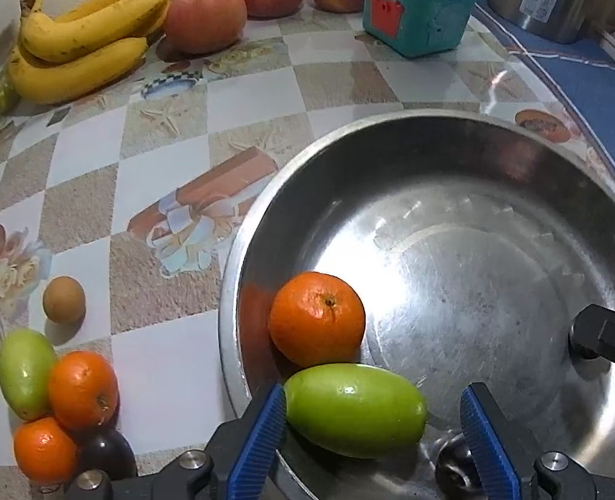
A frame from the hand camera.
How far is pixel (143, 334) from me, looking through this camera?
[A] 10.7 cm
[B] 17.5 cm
B
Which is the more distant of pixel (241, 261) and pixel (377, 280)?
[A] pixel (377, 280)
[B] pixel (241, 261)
A
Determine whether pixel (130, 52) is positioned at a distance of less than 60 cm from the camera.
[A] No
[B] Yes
B
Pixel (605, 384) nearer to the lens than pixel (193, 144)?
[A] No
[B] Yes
B
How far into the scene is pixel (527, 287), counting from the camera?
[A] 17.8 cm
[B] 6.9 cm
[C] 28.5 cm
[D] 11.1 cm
A
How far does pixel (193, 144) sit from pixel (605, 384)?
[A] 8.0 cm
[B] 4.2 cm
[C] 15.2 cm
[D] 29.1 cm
D
